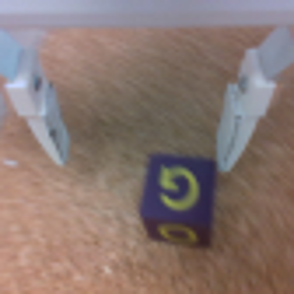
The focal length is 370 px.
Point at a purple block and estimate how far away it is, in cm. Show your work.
Location: (176, 204)
Edges: (146, 197), (212, 202)
Size in pixels = √((212 − 146)² + (202 − 197)²) = 66 px
Actual size ≈ 3.1 cm
Distance = focal length × actual size ÷ size in pixels = 370 × 3.1 ÷ 66 = 17.4 cm
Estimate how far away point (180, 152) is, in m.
0.229
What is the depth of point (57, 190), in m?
0.225
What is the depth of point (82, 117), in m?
0.252
